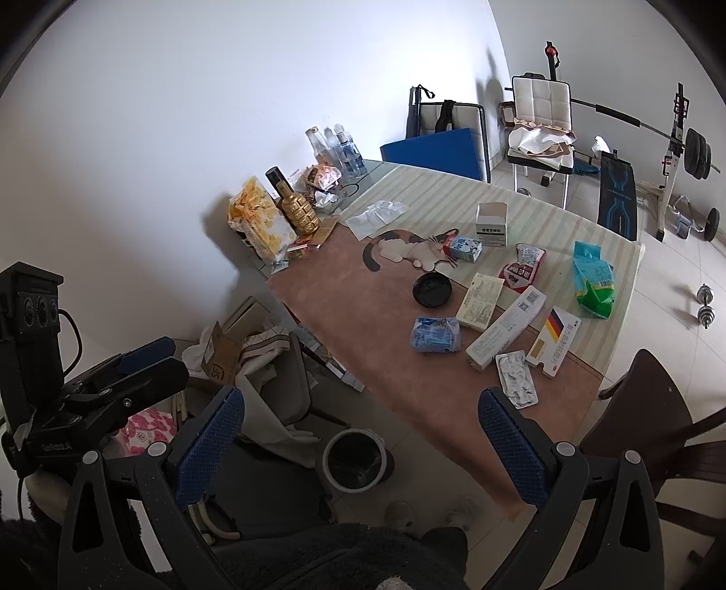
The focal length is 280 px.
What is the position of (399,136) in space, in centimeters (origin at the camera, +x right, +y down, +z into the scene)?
(19.6, -87.1, 123.5)

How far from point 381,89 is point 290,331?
1.19 meters

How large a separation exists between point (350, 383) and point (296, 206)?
89.5 centimetres

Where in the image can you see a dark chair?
(654, 418)

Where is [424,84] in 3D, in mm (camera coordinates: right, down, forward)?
(343, -1205, 1134)

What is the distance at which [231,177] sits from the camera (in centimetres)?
86.3

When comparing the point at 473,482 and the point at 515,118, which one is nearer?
the point at 473,482

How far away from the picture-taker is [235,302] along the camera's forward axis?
1121 mm

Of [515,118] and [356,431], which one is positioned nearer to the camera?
[356,431]

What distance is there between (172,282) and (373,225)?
77.7 centimetres

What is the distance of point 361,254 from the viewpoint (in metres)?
0.80

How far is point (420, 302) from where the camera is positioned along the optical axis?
0.63 metres

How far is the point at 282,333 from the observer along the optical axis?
3.416ft

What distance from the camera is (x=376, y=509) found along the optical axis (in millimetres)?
983

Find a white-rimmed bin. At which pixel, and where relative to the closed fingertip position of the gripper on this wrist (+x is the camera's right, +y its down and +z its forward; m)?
[354, 459], offset (-0.027, 0.602, 0.919)

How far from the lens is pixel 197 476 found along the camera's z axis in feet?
0.23

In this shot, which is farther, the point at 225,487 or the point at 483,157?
the point at 483,157

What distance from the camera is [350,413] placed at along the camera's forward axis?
4.268 ft

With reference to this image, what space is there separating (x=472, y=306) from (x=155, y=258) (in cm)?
102.6
